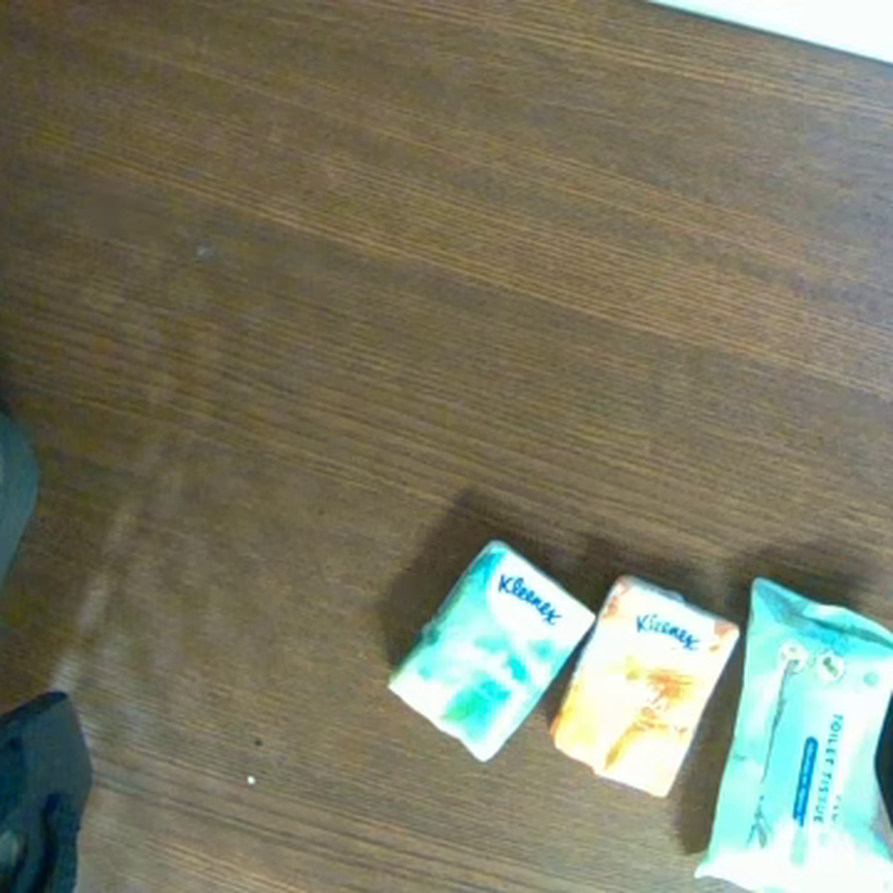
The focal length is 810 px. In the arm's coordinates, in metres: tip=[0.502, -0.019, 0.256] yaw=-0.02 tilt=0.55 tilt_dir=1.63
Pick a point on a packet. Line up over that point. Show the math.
Packet: pixel (504, 631)
Where the gripper would land: (510, 586)
Gap right in the picture ≈ -0.002 m
Gap up in the picture ≈ -0.018 m
Picture right, in the arm's axes = (cos(yaw), sin(yaw)) = (cos(-0.02), sin(-0.02)) = (1.000, -0.020)
Picture up, in the arm's axes = (-sin(yaw), cos(yaw)) = (0.020, 1.000)
Move = gap right · picture right + gap up · picture up = -0.002 · (1.000, -0.020) + (-0.018) · (0.020, 1.000) = (-0.002, -0.018) m
New position = tip + move = (0.502, -0.019) + (-0.002, -0.018) = (0.500, -0.037) m
Distance to move = √((-0.002)² + (-0.018)²) = 0.018 m
Lined up already (within 0.02 m)? 0.018 < 0.02, so yes
